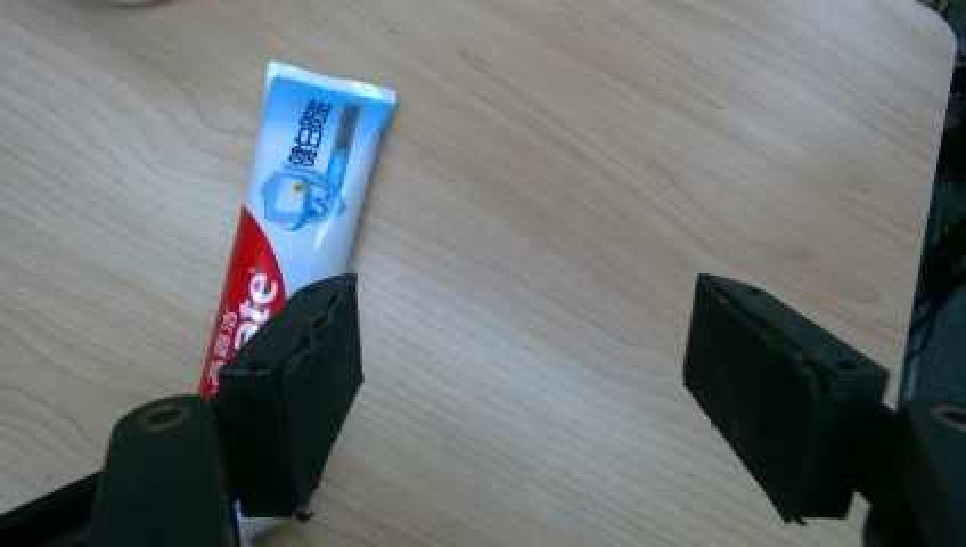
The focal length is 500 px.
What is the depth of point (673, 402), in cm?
22.0
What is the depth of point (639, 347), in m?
0.23
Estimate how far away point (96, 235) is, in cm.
19.6
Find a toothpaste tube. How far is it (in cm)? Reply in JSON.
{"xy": [326, 115], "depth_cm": 21.6}
